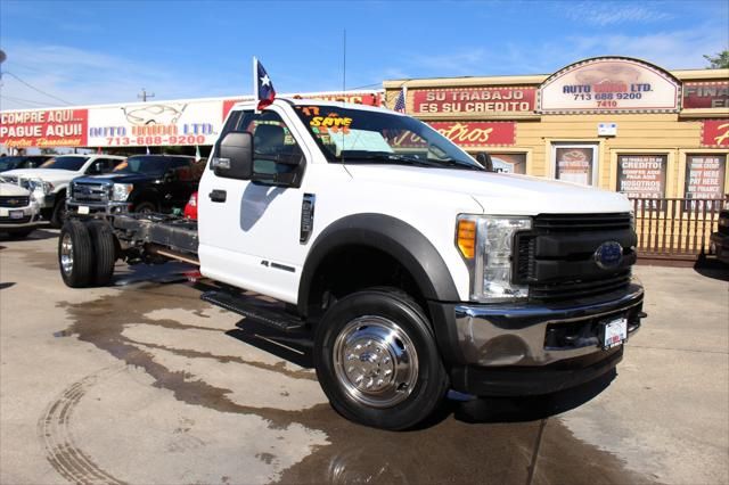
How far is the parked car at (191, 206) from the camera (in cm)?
677.3
